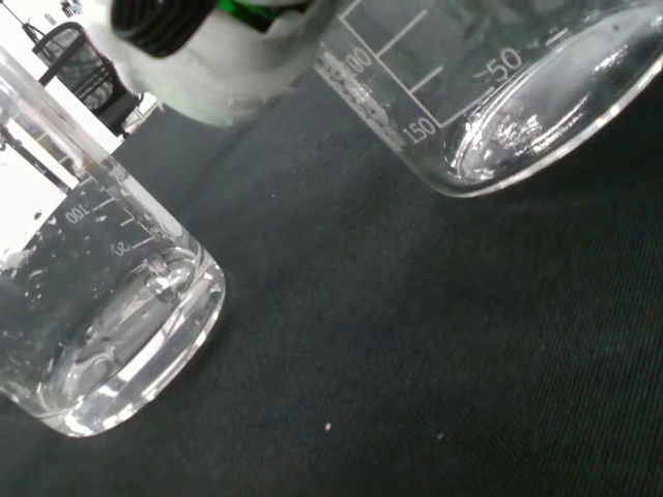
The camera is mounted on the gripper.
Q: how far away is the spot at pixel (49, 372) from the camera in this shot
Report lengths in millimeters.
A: Depth: 157 mm.
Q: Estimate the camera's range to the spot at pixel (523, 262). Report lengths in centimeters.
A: I'd estimate 11.6 cm.
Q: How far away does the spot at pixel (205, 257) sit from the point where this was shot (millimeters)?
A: Roughly 184 mm from the viewpoint.
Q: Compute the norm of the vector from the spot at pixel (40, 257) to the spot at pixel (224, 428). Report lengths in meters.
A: Around 0.061 m, point to point.
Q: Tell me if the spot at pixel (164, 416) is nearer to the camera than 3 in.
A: no
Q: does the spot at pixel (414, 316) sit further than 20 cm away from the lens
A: no
